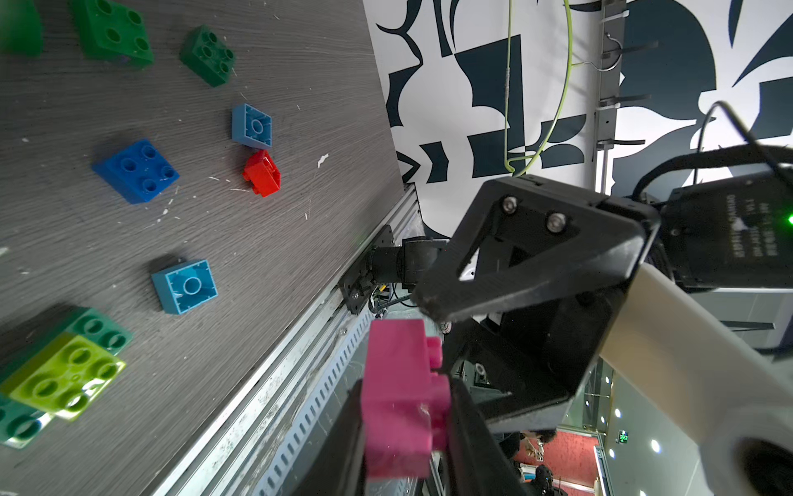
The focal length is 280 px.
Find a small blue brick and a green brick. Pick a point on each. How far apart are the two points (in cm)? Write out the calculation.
Small blue brick: pixel (138, 172), depth ≈ 19.6 cm
Green brick: pixel (205, 56), depth ≈ 23.9 cm
Offset in the image plane ≈ 10.6 cm
Depth offset = 23.9 - 19.6 = 4.3 cm
Straight-line distance = √(offset in the image plane² + depth offset²) = √(10.6² + 4.3²) = 11.4 cm
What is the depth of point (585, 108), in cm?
58.2
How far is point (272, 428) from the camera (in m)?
0.308
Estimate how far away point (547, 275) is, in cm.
9.1
